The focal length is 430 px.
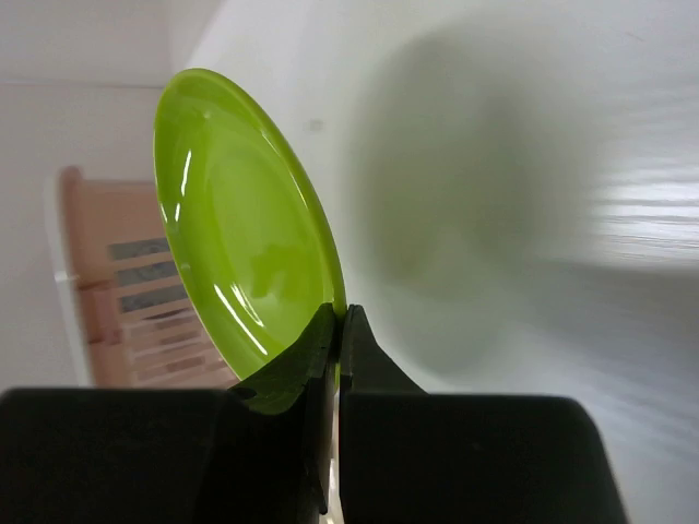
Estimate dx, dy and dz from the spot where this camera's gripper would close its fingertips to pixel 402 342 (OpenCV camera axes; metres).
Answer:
(0.030, 0.027, 0.086)

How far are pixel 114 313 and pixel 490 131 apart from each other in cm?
30.5

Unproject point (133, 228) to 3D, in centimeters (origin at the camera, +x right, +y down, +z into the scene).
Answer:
(-18.8, -2.5, 35.5)

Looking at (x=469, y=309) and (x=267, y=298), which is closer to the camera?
(x=469, y=309)

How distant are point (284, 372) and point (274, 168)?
0.102m

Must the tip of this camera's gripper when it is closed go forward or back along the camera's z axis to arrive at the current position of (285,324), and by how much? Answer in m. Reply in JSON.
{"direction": "forward", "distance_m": 0.051}

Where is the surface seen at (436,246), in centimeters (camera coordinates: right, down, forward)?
(3.6, -0.6, 19.8)

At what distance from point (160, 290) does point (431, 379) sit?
0.252 metres

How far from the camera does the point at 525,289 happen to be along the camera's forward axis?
0.157 m

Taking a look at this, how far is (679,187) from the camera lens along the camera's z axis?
0.358 ft

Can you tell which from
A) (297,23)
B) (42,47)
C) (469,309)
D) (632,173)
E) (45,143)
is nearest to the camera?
(632,173)

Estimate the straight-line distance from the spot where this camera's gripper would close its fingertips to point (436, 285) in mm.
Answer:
68

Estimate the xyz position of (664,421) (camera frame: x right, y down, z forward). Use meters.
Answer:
(0.087, 0.047, 0.121)

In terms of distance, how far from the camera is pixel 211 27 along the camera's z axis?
482 mm

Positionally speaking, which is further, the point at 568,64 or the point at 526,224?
the point at 526,224

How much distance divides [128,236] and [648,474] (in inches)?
14.33

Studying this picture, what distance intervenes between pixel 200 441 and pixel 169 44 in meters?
0.622

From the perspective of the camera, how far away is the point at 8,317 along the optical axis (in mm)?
688

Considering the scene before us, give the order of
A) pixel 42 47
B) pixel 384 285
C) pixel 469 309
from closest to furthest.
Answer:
pixel 469 309 → pixel 384 285 → pixel 42 47

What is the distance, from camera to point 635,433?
0.129m

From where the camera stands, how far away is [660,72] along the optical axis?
109mm

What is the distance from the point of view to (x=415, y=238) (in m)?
0.211

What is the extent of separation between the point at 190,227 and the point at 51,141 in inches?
25.03

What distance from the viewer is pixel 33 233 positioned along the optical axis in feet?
2.267

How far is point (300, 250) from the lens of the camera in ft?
0.572

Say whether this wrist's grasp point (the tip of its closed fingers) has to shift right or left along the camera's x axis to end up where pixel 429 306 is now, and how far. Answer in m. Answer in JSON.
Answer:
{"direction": "right", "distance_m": 0.040}

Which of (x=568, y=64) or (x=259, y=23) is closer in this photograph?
(x=568, y=64)
